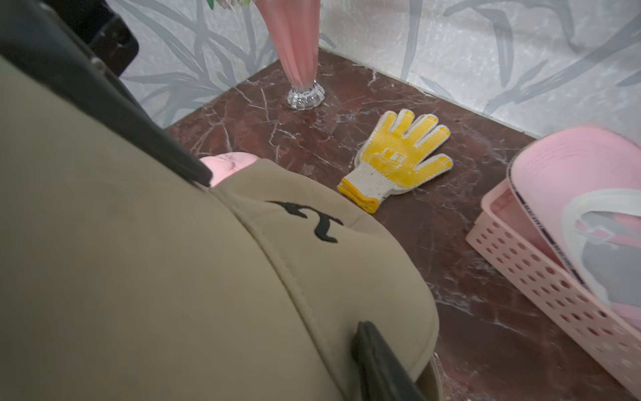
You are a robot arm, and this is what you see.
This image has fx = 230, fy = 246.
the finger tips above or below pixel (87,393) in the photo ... above
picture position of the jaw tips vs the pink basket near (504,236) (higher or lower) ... lower
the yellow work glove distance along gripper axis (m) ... 0.311
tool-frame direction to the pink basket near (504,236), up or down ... down
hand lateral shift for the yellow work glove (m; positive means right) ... 0.135
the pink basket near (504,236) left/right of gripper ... right
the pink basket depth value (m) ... 0.258
